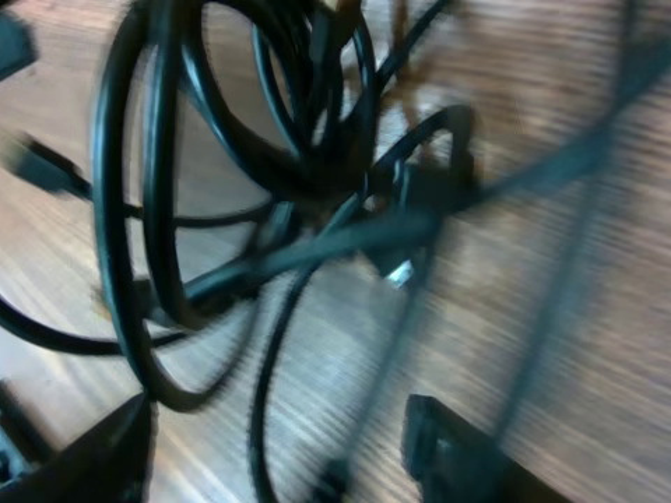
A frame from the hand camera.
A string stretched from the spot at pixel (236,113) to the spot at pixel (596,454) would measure 0.185 m.
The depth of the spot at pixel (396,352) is 0.180 m.
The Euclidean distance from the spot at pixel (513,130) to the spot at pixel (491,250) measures 0.038 m.
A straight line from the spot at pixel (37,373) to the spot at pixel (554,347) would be 0.415 m long.
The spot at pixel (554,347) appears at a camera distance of 0.150 m.
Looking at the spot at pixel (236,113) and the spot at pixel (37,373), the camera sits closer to the spot at pixel (236,113).
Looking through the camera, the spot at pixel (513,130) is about 0.145 m away.
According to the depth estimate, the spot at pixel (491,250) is 0.155 m from the camera.
